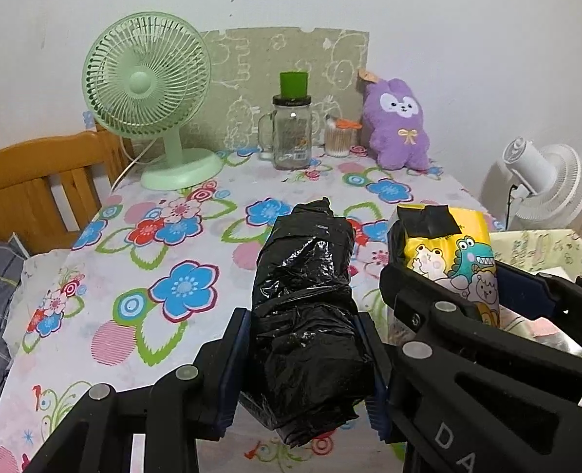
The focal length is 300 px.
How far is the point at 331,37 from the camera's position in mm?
548

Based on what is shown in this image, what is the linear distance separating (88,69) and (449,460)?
55.0 centimetres

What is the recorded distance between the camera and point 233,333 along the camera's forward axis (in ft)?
0.298

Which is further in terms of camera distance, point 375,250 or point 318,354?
point 375,250

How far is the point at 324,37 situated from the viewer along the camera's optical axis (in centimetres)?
54.8

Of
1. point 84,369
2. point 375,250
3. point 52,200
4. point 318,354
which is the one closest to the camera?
point 318,354

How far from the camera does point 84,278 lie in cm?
33.0

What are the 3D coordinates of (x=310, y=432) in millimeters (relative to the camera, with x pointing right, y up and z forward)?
(6, -60, 78)

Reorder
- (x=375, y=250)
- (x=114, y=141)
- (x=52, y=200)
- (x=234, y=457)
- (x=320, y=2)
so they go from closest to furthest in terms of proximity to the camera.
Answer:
(x=234, y=457) < (x=375, y=250) < (x=320, y=2) < (x=114, y=141) < (x=52, y=200)

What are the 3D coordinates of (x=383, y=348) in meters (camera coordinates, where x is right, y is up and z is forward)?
(0.028, -0.034, 0.083)

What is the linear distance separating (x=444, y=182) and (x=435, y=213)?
0.493 m

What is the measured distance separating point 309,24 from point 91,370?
0.703 meters

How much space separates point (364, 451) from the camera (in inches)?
7.18

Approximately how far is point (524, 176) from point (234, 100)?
76.2 centimetres

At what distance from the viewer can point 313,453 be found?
0.184 meters

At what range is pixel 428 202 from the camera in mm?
480

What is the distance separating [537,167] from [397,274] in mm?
780

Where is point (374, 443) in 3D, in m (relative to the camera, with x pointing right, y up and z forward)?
(0.064, -0.161, 0.187)

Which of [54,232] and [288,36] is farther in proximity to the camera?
[54,232]

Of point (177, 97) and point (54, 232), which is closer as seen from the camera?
point (177, 97)

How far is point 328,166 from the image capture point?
0.590 meters

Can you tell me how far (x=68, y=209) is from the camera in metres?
0.685

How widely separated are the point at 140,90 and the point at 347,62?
17.61 inches
